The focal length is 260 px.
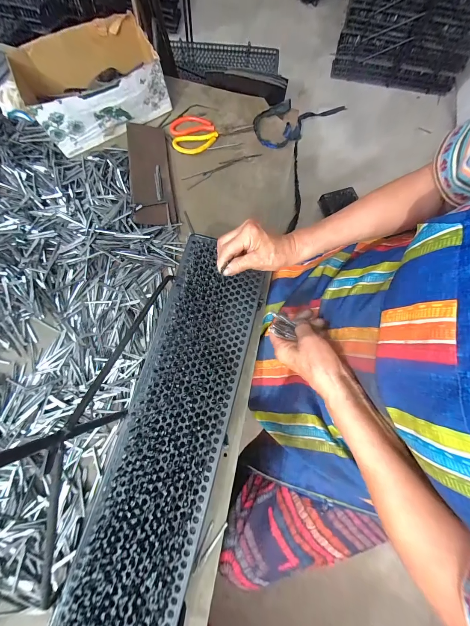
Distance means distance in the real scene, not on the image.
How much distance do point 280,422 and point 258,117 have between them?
0.67 meters

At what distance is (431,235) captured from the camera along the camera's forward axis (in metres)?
0.24

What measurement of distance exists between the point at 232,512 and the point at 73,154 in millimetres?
800

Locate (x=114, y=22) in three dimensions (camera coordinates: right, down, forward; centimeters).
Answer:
(-26.7, -64.6, 49.9)

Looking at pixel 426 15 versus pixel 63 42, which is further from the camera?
pixel 426 15

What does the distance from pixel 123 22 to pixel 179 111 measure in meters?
0.21

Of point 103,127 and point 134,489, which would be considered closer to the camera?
point 134,489

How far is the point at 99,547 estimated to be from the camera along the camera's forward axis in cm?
33.5

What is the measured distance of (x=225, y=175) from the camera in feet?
1.80

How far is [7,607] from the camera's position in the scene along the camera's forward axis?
1.229 feet

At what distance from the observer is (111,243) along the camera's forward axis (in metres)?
0.48

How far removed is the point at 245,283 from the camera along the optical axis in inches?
16.66

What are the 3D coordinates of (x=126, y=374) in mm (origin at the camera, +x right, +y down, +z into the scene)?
(-187, 100, 439)

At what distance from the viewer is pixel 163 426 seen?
0.37 m

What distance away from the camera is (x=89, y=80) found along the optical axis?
57.7 cm

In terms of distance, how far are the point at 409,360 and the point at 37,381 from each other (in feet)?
1.76

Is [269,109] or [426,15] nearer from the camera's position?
[269,109]

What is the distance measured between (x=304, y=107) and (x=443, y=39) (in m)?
0.57

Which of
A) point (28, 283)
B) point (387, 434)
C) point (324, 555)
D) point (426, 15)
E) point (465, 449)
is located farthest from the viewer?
point (426, 15)

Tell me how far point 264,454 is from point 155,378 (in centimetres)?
26.4

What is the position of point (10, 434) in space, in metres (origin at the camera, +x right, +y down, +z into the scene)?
(-0.362, 0.190, 0.414)

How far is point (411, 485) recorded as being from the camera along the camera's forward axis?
0.26m

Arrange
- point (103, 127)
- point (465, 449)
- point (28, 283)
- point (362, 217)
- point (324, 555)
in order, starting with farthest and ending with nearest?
point (103, 127)
point (28, 283)
point (324, 555)
point (362, 217)
point (465, 449)
